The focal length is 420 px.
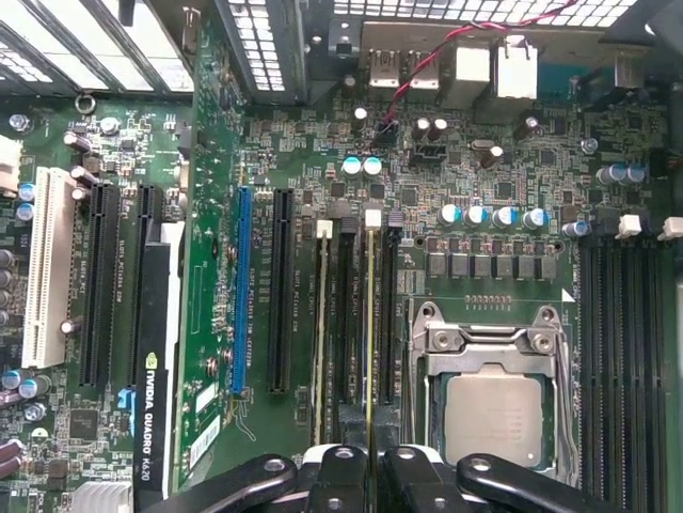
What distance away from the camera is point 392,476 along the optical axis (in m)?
0.107

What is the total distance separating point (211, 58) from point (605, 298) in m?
0.196

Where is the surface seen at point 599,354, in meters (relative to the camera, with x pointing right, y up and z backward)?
(0.121, -0.042, -0.195)

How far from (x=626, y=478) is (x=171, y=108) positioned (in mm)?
272

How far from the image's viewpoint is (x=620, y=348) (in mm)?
196

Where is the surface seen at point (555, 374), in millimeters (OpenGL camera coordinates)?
(98, -51, -191)

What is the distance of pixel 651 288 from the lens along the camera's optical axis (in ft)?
0.646

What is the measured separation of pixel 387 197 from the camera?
0.651 ft

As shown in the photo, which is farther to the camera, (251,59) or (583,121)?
(583,121)

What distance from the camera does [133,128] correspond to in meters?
0.198

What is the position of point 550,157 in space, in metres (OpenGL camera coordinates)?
(0.101, 0.050, -0.201)

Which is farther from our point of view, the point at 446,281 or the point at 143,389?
the point at 446,281

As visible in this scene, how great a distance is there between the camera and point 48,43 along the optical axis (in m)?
0.157

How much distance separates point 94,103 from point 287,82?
9.4 centimetres

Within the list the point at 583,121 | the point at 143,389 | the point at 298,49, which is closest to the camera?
the point at 143,389

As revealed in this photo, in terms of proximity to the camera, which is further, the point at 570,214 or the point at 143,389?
the point at 570,214

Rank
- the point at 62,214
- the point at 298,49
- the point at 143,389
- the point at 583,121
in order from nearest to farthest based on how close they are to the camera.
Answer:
the point at 143,389 < the point at 298,49 < the point at 62,214 < the point at 583,121

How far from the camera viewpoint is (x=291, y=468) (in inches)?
4.11

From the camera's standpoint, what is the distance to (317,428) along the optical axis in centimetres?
18.8

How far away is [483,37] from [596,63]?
0.056 metres

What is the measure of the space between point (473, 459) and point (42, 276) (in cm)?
18.1

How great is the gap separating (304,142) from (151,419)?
0.439 ft

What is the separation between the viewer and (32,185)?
18.7cm
